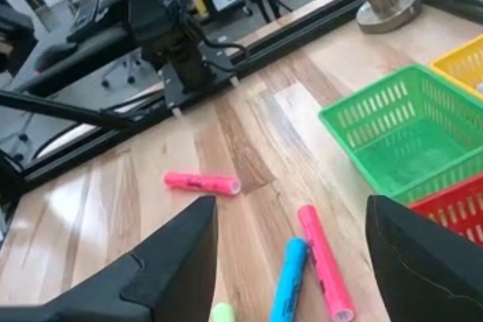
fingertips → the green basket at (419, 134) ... 37 centimeters
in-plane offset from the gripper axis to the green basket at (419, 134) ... 16 centimeters right, 10 centimeters down
